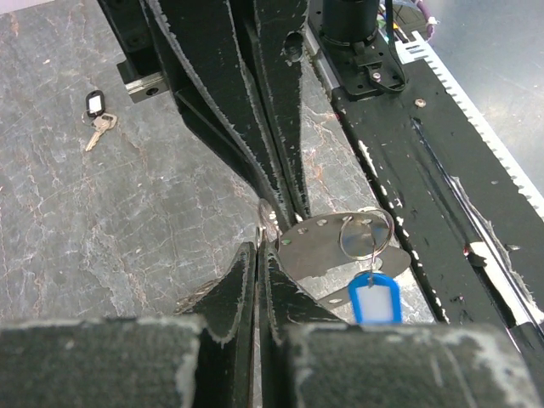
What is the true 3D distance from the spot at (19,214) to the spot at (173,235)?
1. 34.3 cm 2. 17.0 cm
2.
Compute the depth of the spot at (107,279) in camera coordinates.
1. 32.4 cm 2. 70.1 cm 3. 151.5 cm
1.
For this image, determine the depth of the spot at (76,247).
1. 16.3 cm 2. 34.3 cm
2.
